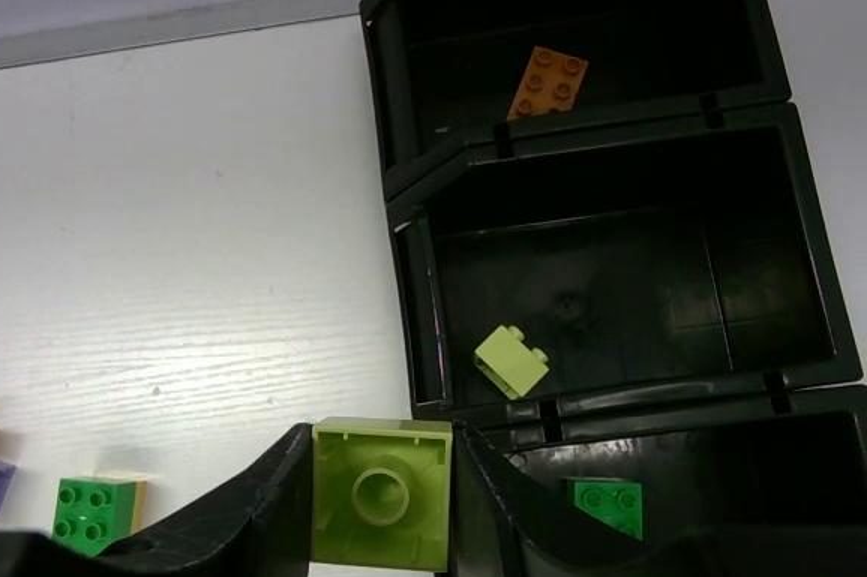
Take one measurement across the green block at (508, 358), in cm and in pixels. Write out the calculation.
True span ≈ 3.1 cm
Opposite edges: (488, 339), (536, 384)
Apparent span = √((536 − 488)² + (384 − 339)²) = 66 px
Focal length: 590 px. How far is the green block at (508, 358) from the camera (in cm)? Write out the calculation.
Distance from the camera = focal length × true span / apparent span = 590 × 3.1 / 66 = 27.7 cm
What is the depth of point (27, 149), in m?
0.358
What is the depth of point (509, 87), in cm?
33.8
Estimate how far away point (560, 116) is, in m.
0.252
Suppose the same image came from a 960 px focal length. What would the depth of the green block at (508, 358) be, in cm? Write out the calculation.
Distance from the camera = focal length × true span / apparent span = 960 × 3.1 / 66 = 45.1 cm
